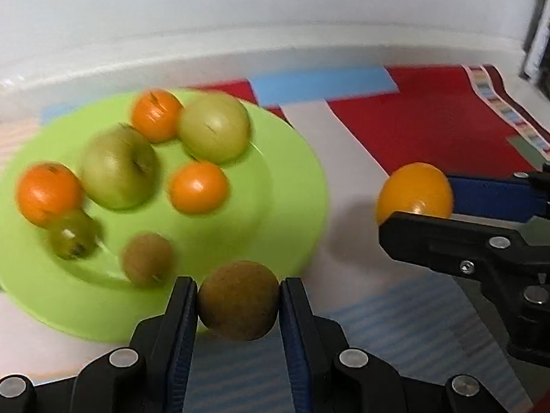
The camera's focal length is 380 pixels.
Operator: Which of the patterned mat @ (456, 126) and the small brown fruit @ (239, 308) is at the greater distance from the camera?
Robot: The patterned mat
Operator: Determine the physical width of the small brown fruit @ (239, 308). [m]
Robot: 0.026m
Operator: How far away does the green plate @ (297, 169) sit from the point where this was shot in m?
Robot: 0.240m
